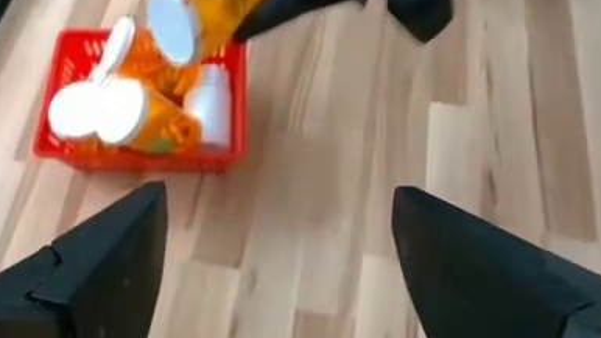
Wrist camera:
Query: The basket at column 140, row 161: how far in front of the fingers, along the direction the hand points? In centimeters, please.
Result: approximately 25.9 centimeters
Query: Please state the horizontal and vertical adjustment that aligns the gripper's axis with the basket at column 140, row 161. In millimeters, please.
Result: 88 millimeters to the left; 104 millimeters down
